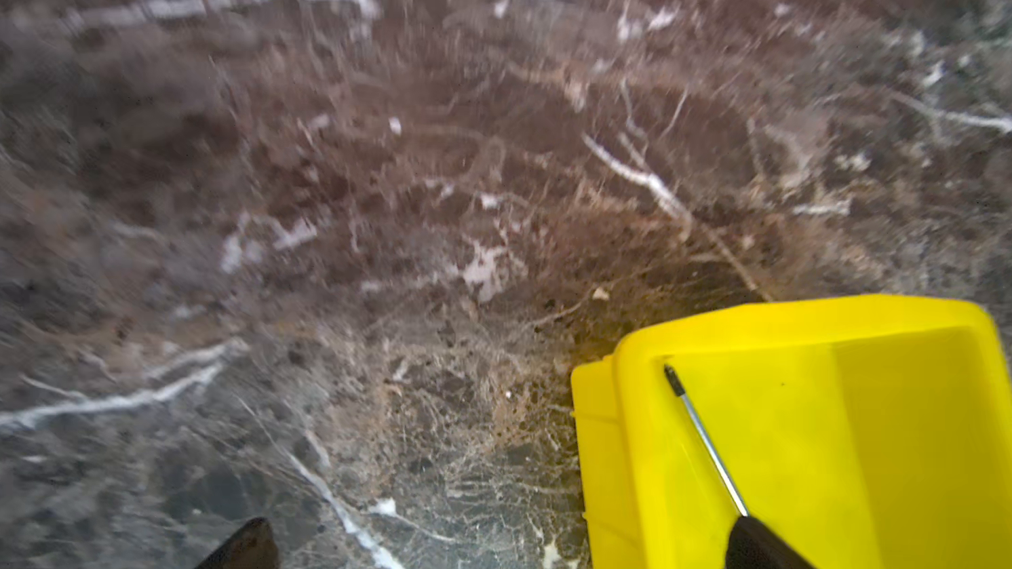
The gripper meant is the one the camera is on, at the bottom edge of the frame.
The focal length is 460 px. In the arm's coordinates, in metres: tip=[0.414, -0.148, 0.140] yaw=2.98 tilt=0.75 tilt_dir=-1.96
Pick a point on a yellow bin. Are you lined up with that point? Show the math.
Yellow bin: pixel (853, 398)
Spot straight below the gripper: (439, 474)
Offset right in the image ~ 0.219 m
Offset up in the image ~ 0.032 m
Image right, in the arm's axes = (cos(yaw), sin(yaw)) = (cos(2.98), sin(2.98)) = (-0.987, 0.161)
Image up, in the arm's axes = (-sin(yaw), cos(yaw)) = (-0.161, -0.987)
Move = offset right * image right + offset up * image up = 0.219 * (-0.987, 0.161) + 0.032 * (-0.161, -0.987) = (-0.221, 0.004) m
New position = tip + move = (0.414, -0.148) + (-0.221, 0.004) = (0.193, -0.144) m
Distance to move = sqrt((-0.221)**2 + 0.004**2) = 0.221 m
Lined up (within 0.02 m)? 0.221 >= 0.02, so no
